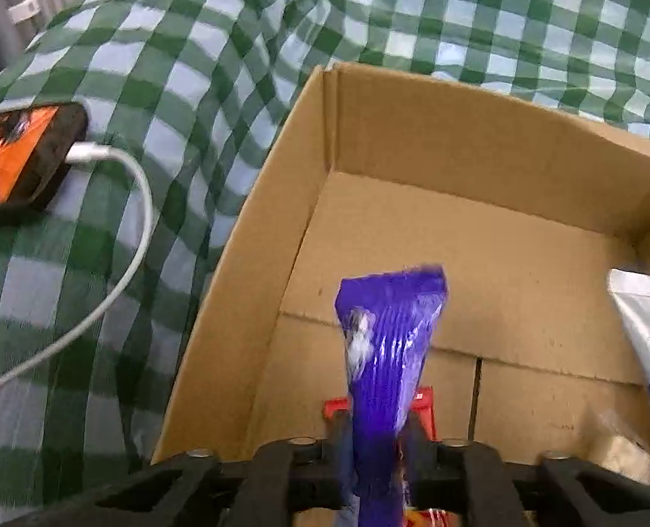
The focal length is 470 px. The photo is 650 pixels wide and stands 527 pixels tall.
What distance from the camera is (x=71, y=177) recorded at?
8.71 inches

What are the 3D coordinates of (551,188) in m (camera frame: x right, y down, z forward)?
(0.167, -0.059, 0.315)

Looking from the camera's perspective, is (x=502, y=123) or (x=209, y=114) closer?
(x=502, y=123)

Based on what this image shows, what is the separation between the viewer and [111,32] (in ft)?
0.929

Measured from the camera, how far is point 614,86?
0.443 metres

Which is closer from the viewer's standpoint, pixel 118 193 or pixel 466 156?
pixel 118 193

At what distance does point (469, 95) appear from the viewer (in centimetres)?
27.8

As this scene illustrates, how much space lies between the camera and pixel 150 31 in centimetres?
29.5

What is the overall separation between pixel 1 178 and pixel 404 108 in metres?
0.251

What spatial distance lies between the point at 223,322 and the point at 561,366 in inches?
8.54

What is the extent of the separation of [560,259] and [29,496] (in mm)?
370

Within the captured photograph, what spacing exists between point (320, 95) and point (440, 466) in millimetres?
261

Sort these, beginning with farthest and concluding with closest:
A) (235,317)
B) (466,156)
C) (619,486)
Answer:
(466,156), (235,317), (619,486)

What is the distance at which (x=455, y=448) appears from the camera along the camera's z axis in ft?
0.312

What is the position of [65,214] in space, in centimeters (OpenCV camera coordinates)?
(-13.5, -2.8, 21.3)

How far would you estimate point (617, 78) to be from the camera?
1.466 feet

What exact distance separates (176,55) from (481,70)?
1.147ft

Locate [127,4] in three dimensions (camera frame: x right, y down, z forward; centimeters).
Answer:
(-16.1, -20.7, 30.3)

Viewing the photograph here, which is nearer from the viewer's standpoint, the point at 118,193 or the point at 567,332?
the point at 118,193

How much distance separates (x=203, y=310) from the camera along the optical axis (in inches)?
7.46

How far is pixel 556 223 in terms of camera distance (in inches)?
13.32

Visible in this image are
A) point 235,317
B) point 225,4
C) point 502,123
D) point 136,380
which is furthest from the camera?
point 225,4

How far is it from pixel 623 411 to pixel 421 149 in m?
0.235
